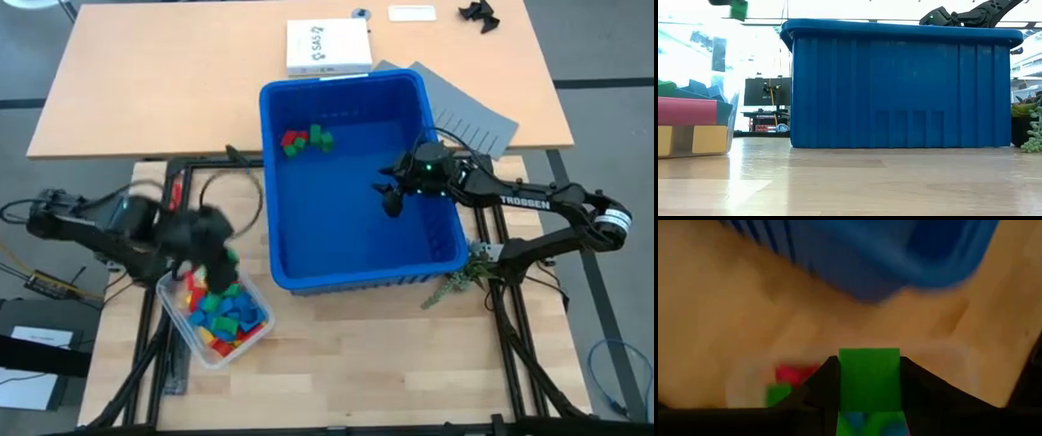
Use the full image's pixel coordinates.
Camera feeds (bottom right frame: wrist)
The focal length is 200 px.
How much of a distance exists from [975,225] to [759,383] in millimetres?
347

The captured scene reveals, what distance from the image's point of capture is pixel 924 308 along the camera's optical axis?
1.249 feet

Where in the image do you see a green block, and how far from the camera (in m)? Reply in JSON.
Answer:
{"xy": [869, 376], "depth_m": 0.094}

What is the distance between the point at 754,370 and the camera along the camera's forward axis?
1.059ft

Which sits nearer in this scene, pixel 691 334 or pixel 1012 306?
pixel 691 334

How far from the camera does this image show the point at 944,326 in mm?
383

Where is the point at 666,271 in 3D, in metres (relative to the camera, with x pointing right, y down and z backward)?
(-0.290, -0.090, -0.323)

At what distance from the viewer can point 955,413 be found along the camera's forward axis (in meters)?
0.06

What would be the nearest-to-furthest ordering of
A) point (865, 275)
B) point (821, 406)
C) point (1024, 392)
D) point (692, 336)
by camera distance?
1. point (821, 406)
2. point (865, 275)
3. point (692, 336)
4. point (1024, 392)

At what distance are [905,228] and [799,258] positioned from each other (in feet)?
0.70

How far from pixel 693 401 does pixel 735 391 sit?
0.203 ft

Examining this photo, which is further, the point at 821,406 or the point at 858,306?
the point at 858,306

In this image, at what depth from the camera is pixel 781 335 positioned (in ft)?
1.10

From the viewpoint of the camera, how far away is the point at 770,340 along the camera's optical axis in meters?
0.33

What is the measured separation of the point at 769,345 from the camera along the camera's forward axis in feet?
1.08

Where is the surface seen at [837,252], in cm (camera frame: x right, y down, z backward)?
(-1.5, -8.7, -23.7)

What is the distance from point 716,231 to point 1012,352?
58.7 centimetres

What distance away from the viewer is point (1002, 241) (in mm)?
428
